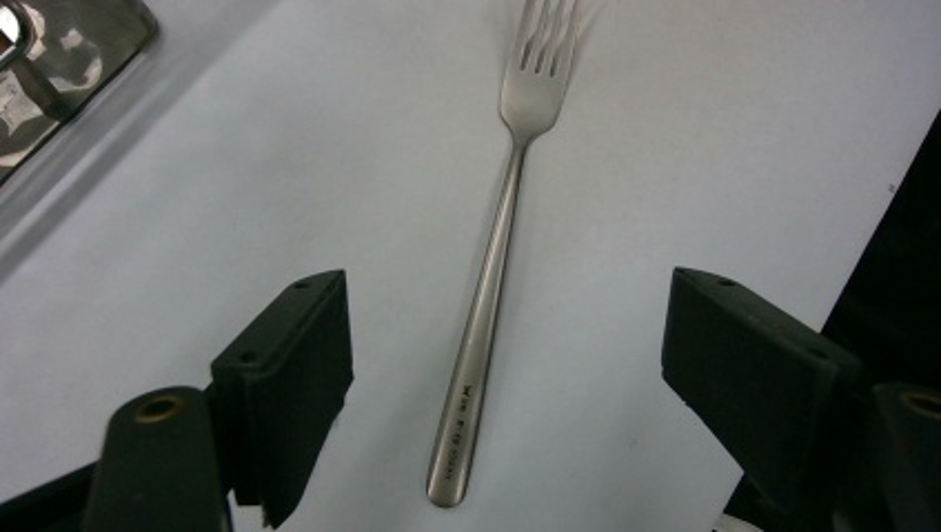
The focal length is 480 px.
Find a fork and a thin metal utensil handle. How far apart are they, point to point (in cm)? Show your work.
Fork: at (544, 49), depth ≈ 19.2 cm
Thin metal utensil handle: at (456, 442), depth ≈ 15.7 cm
Gap in the image plane ≈ 14.8 cm
Depth gap = 19.2 - 15.7 = 3.5 cm
Straight-line distance = sqrt(gap in the image plane^2 + depth gap^2) = sqrt(14.8^2 + 3.5^2) = 15.2 cm
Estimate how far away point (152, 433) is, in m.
0.06
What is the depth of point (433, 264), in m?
0.17
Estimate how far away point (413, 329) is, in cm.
16.5
